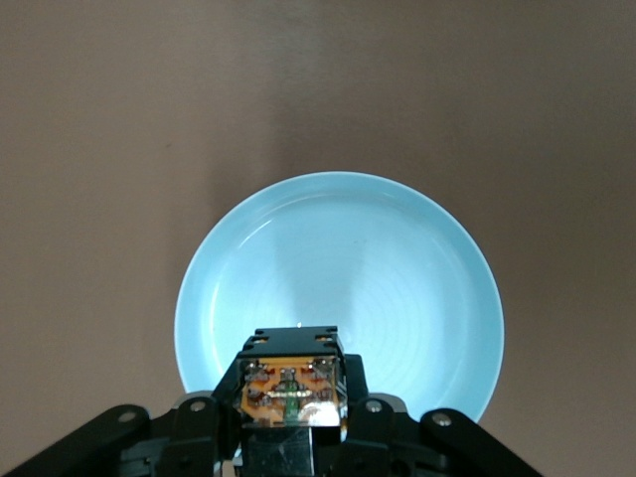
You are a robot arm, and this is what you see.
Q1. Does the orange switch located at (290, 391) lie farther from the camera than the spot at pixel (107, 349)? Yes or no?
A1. No

